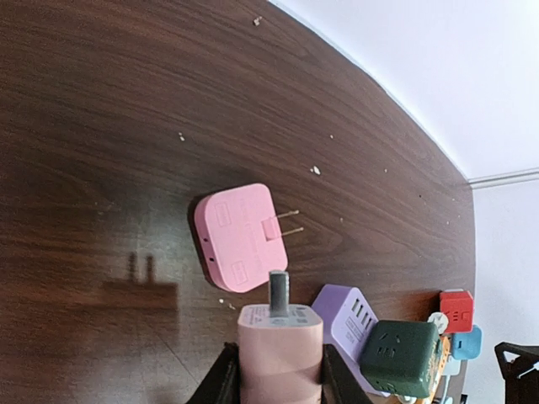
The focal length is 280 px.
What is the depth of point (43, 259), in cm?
11.3
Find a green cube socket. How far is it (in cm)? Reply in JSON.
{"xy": [399, 361], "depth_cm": 19.0}
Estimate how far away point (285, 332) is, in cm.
7.6
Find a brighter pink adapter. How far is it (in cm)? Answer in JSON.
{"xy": [237, 220], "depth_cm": 17.6}
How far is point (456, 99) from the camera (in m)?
0.407
